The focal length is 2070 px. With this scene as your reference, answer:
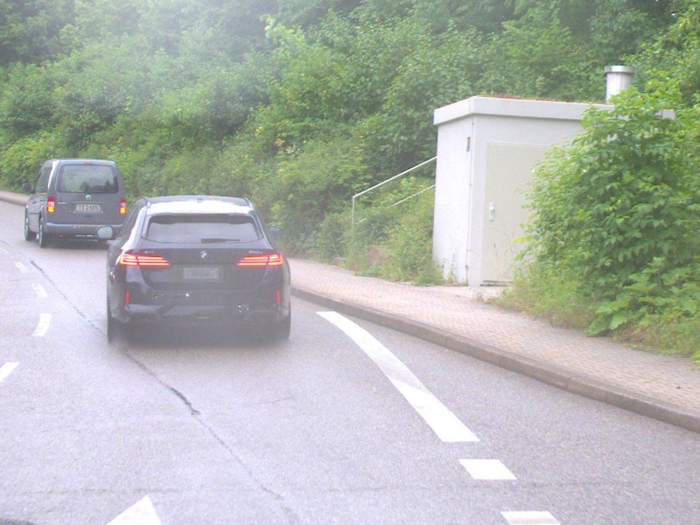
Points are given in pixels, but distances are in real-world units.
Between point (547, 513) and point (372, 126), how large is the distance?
30.3m

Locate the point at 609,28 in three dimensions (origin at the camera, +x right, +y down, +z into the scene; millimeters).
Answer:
(4771, -4280, 37804)

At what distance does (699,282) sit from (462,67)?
17.6 m

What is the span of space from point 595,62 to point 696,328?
18678 millimetres

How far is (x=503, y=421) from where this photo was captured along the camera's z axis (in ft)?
48.9

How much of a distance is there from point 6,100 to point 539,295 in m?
57.3

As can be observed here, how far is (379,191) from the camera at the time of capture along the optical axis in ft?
117

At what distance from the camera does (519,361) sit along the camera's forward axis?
18.8 meters

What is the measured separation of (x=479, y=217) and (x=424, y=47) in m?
10.2

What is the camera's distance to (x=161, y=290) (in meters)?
20.3

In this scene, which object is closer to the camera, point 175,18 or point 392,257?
point 392,257

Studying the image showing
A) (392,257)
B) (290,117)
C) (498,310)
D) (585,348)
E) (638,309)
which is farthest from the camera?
(290,117)

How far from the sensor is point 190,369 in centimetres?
1838

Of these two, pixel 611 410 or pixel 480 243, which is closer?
pixel 611 410

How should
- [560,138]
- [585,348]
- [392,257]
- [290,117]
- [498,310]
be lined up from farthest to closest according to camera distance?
[290,117]
[392,257]
[560,138]
[498,310]
[585,348]

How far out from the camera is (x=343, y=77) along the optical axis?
42953 mm

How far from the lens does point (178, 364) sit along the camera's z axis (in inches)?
791

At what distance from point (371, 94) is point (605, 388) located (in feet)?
82.7

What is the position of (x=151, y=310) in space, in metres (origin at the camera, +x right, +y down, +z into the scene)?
(-1.95, 0.47, 20.32)

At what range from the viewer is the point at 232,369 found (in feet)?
60.5

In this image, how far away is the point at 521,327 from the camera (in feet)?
71.9

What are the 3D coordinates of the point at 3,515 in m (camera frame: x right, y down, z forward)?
(-1.70, 1.23, 10.24)

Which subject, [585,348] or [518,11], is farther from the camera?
[518,11]
